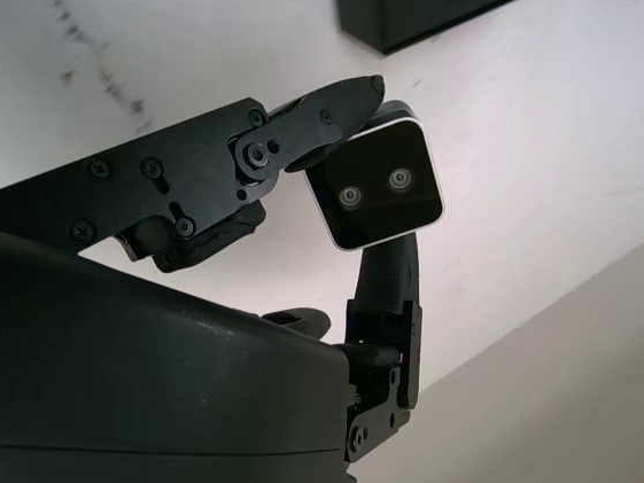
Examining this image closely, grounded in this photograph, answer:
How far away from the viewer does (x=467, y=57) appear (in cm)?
26.5

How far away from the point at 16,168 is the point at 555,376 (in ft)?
2.786

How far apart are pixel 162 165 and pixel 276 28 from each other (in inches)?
5.58

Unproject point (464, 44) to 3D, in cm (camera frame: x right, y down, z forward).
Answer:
(8.1, -11.3, 25.7)

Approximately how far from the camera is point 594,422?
727 mm

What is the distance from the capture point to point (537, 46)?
0.948 feet

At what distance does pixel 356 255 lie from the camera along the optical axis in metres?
0.336

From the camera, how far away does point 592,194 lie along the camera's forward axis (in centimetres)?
48.1

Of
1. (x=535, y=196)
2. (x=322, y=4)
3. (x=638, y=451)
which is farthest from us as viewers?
(x=638, y=451)

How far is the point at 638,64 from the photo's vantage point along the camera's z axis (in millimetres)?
362

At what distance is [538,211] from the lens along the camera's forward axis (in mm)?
442

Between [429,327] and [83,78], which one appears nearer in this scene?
[83,78]

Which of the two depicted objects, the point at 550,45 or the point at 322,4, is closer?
the point at 322,4

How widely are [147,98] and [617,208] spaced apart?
21.74 inches

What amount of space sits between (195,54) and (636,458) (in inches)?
32.07

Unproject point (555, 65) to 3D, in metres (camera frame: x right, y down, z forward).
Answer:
(0.161, -0.121, 0.311)

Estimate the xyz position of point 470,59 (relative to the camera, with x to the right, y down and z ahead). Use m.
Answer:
(0.088, -0.108, 0.267)

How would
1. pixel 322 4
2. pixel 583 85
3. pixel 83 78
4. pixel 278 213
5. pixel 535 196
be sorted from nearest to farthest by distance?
pixel 83 78, pixel 322 4, pixel 278 213, pixel 583 85, pixel 535 196

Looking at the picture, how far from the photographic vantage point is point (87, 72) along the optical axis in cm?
17.1

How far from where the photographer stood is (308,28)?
204 mm

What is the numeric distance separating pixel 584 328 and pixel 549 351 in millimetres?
74

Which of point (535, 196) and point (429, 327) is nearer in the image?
point (535, 196)

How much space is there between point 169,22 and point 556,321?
2.301ft
